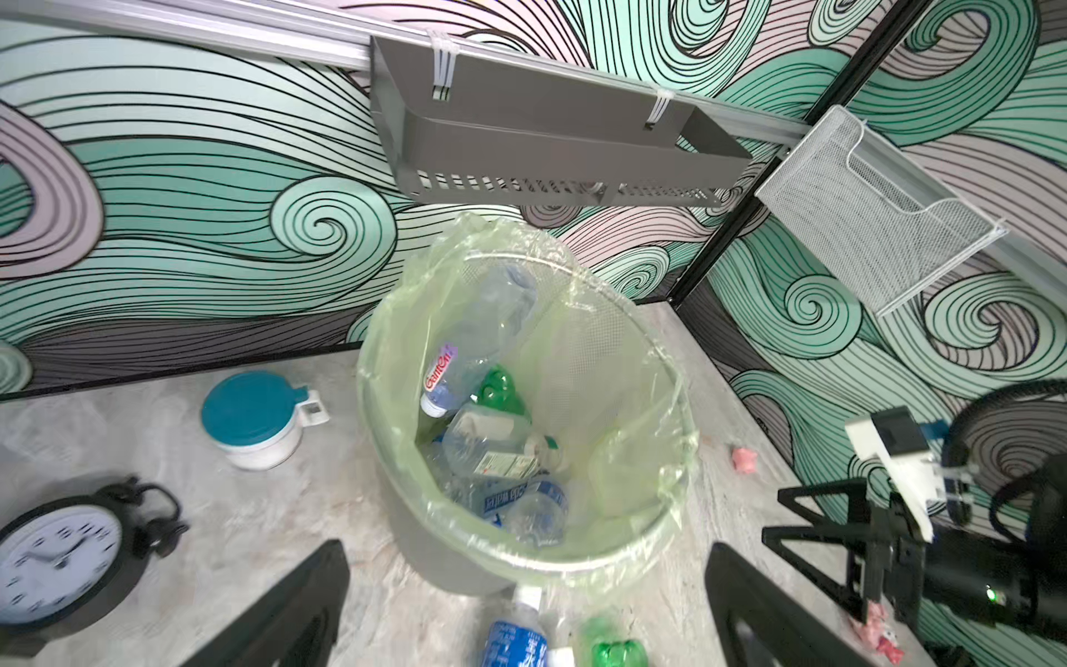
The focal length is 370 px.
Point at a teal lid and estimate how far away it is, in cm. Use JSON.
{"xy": [250, 404], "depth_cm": 40.5}
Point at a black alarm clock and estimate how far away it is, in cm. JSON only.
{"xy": [90, 549], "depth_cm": 34.4}
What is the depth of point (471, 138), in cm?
26.8
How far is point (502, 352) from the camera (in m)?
0.430
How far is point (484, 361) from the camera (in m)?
0.402
